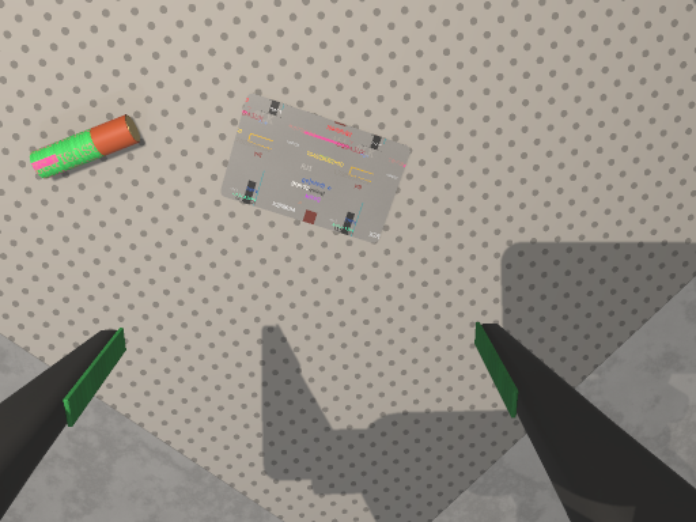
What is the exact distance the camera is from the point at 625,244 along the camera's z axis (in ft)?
1.085

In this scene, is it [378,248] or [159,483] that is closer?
[378,248]

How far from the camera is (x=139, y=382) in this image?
0.340m

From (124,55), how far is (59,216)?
0.291 ft

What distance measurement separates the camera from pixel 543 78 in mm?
301

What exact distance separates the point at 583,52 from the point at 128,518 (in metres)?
1.139

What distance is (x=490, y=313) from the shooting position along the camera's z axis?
339mm

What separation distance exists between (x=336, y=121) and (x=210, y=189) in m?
0.073

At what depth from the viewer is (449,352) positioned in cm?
34.5

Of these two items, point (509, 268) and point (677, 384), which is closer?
point (509, 268)

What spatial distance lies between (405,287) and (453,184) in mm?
62

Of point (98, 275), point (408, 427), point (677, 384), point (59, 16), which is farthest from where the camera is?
point (677, 384)

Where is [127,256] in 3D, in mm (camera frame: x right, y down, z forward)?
(-116, -2, 317)

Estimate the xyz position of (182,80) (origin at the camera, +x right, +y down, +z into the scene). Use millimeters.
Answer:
(-80, -87, 292)

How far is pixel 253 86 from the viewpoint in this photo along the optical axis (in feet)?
0.966

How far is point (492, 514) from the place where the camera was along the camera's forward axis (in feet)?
3.833

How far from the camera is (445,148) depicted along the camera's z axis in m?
0.309
